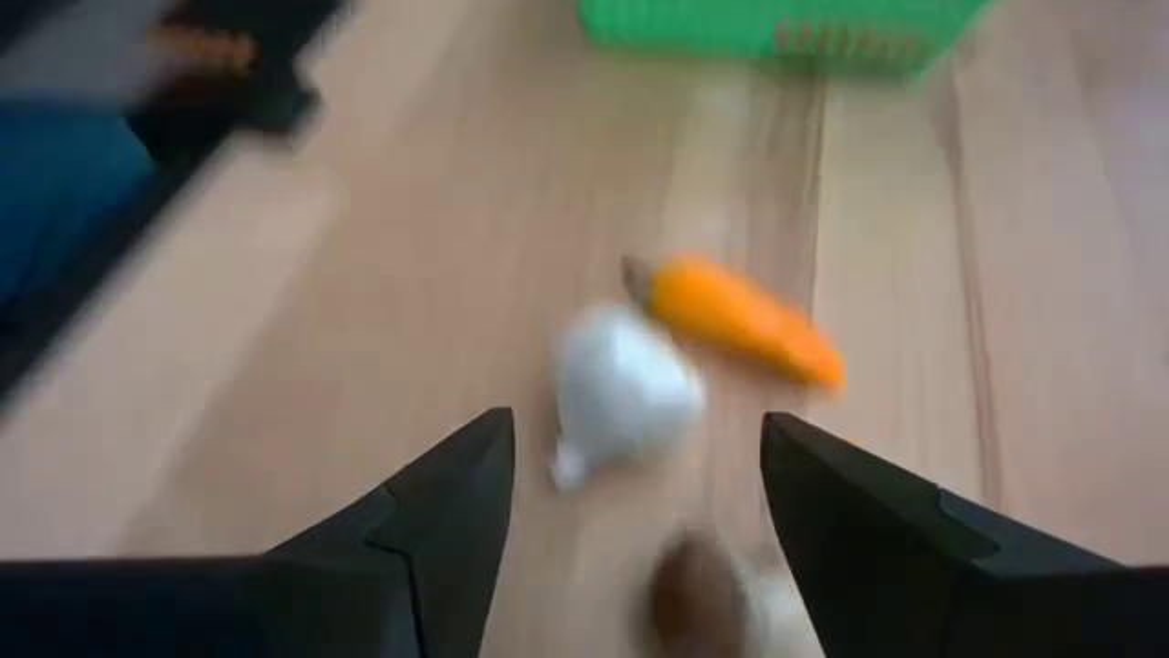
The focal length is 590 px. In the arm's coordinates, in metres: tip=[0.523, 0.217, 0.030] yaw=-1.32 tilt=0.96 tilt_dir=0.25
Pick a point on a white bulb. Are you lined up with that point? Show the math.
White bulb: at (631, 395)
Spot straight below the gripper: (637, 487)
Error right in the image ≈ -0.002 m
Error up in the image ≈ 0.011 m
Image right, in the arm's axes = (cos(yaw), sin(yaw)) = (cos(-1.32), sin(-1.32)) = (0.248, -0.969)
Image up, in the arm's axes = (-sin(yaw), cos(yaw)) = (0.969, 0.248)
Move = error right · image right + error up · image up = -0.002 · (0.248, -0.969) + 0.011 · (0.969, 0.248) = (0.010, 0.005) m
New position = tip + move = (0.523, 0.217) + (0.010, 0.005) = (0.533, 0.222) m
Distance to move = √(0.010² + 0.005²) = 0.011 m
Lined up (within 0.02 m)? 0.011 < 0.02, so yes
